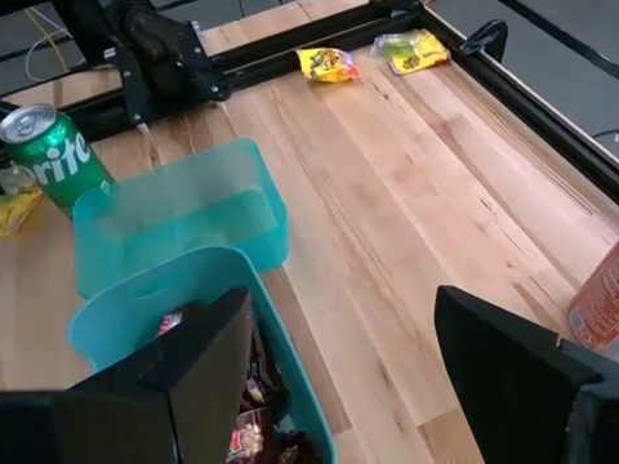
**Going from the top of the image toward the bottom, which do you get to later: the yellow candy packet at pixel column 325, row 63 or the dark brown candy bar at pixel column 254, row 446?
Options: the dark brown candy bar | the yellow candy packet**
the dark brown candy bar

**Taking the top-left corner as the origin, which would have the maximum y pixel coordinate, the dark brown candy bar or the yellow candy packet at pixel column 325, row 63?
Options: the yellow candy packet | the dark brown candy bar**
the dark brown candy bar

